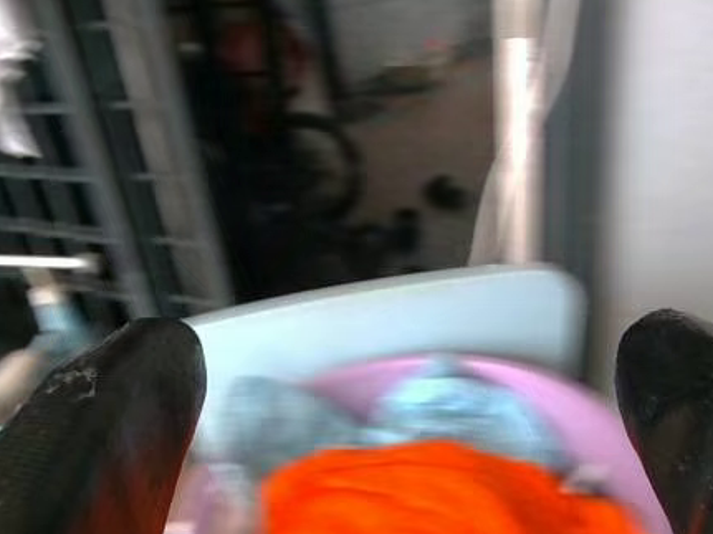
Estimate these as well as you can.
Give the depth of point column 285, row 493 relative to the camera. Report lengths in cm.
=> Approximately 48.1cm.
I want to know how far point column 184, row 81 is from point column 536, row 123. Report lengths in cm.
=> It's about 59.9cm.
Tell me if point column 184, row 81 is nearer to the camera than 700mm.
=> Nope.
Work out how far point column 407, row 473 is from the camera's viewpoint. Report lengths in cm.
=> Roughly 46.3cm from the viewpoint.
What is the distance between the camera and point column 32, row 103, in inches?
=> Point column 32, row 103 sits about 45.7in away.
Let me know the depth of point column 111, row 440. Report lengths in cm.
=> Around 6.7cm.
